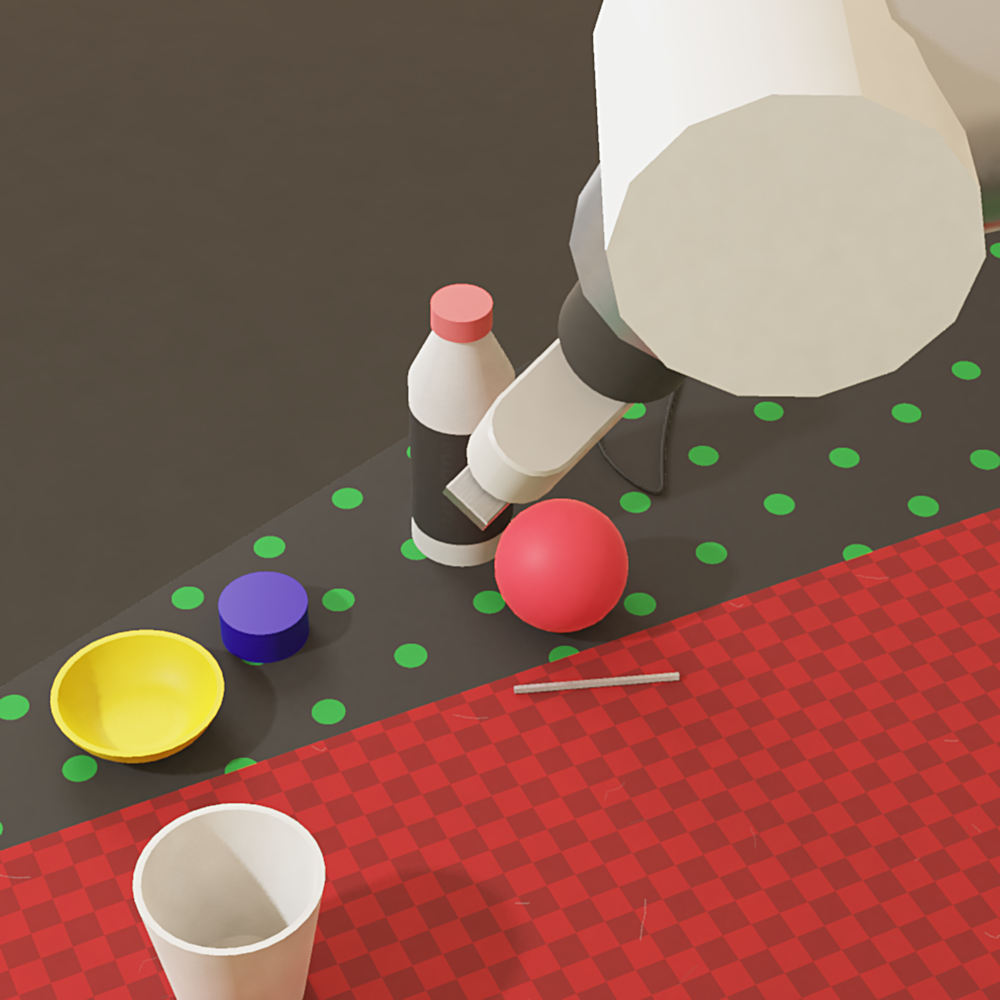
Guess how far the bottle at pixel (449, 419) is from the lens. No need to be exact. About 115 centimetres from the camera.
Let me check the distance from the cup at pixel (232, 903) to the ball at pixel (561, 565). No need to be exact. Around 24 centimetres, point to point.
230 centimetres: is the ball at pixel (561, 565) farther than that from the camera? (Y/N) N
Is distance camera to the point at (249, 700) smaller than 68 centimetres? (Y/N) N
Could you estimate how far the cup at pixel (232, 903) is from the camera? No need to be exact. 103 centimetres from the camera.
